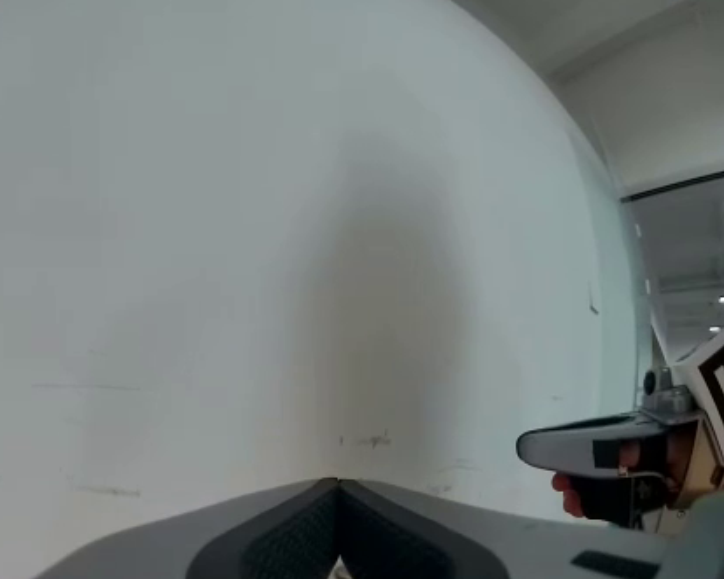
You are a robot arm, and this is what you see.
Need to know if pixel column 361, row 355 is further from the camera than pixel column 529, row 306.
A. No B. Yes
A. No
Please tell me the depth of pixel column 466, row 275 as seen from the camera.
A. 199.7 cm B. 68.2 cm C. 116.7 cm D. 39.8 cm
D. 39.8 cm
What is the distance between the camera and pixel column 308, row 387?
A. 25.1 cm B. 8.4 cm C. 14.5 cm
A. 25.1 cm
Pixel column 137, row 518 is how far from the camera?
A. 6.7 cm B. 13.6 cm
B. 13.6 cm
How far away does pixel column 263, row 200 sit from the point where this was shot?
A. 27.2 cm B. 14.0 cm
A. 27.2 cm
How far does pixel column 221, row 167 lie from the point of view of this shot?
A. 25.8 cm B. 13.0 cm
A. 25.8 cm
